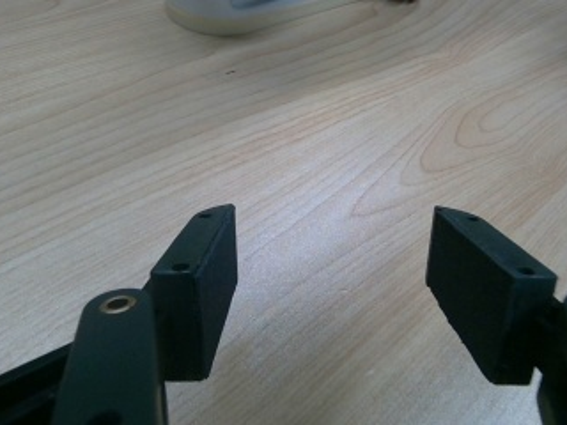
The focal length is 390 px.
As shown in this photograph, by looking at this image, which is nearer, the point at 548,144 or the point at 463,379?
the point at 463,379

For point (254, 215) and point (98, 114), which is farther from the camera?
point (98, 114)

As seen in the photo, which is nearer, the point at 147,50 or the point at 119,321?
the point at 119,321

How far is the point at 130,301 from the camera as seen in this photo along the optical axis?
0.067m

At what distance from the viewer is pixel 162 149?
0.550 ft

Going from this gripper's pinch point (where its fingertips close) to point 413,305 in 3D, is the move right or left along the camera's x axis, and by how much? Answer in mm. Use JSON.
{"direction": "right", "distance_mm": 32}

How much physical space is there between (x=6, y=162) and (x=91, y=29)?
0.347 ft

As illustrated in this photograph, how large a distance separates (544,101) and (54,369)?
262 mm

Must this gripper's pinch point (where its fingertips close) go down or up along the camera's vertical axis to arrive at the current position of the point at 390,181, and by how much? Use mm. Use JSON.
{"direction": "up", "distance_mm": 21}

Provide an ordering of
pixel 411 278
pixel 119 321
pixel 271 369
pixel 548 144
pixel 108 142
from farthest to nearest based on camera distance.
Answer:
pixel 548 144 > pixel 108 142 > pixel 411 278 > pixel 271 369 > pixel 119 321

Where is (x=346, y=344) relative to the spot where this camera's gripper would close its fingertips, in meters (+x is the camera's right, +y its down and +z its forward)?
(0.007, 0.035, 0.009)

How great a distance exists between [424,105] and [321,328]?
141mm

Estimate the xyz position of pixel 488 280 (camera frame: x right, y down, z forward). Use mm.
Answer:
(40, 13, 74)

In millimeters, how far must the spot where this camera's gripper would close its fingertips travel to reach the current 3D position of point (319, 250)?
30

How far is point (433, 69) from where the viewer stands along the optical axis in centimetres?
22.8

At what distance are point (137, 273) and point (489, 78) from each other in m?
0.225

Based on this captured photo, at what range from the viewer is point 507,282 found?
0.068 m

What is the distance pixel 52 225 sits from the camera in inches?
5.50

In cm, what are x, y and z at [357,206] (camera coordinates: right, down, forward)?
(3.0, -0.3, 15.7)

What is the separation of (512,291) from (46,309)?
12.8 cm

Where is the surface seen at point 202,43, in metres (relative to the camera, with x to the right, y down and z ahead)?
(-0.046, -0.097, 0.222)

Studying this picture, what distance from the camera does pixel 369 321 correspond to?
12.7 centimetres

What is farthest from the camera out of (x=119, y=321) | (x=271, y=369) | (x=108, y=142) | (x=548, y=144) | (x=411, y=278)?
(x=548, y=144)

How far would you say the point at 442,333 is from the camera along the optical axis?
12.7 cm

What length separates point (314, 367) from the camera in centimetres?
11.7

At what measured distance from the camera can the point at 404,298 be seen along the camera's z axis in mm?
133

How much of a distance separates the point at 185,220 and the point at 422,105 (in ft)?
0.461
